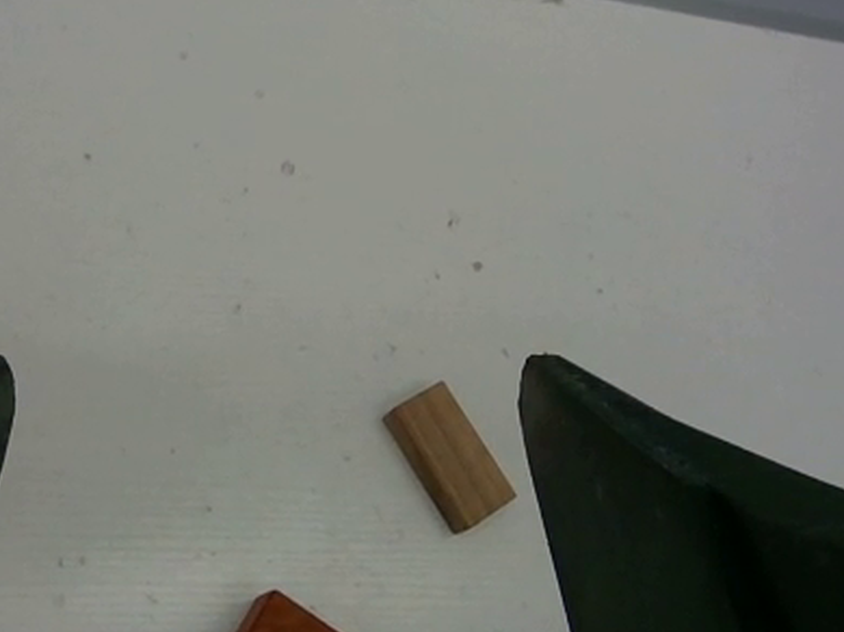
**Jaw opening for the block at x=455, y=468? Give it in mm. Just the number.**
32

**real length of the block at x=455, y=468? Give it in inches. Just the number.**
2.4

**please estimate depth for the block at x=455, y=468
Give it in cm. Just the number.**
36.7

